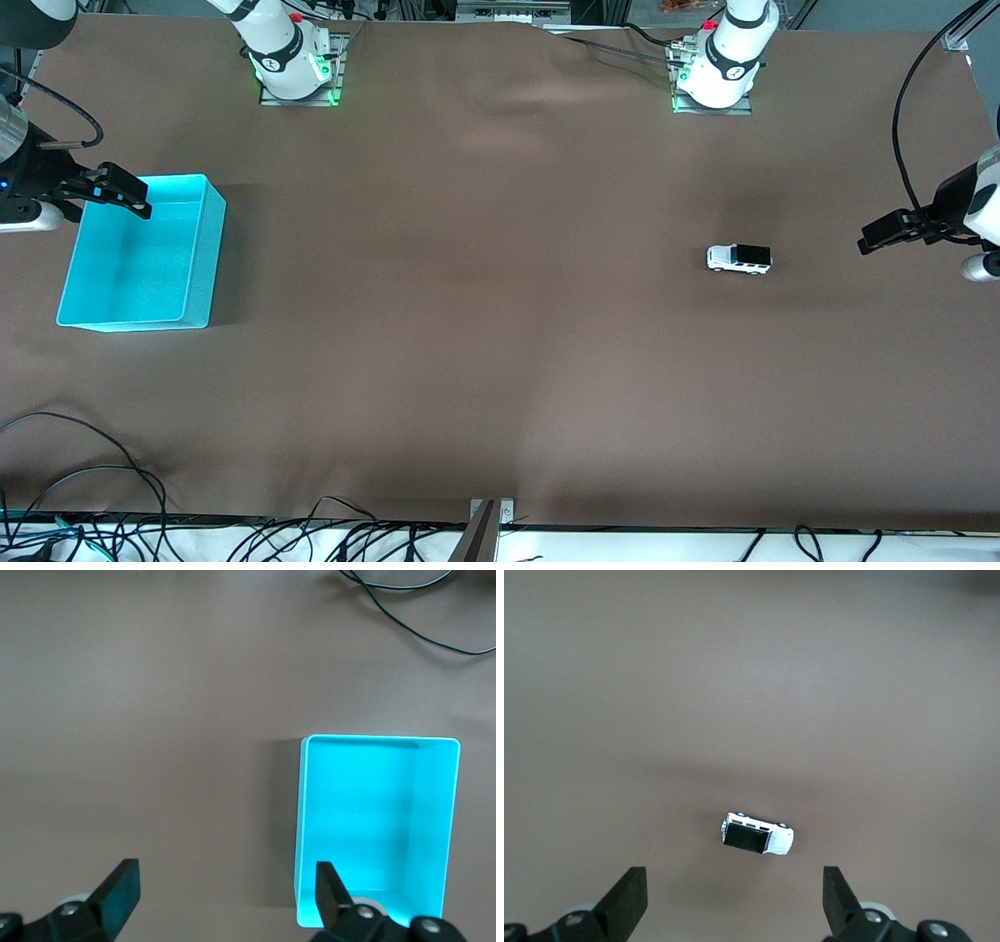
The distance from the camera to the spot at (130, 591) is 0.530 m.
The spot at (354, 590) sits 0.531 m from the camera.
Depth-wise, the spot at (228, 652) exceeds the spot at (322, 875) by 0.408 m.
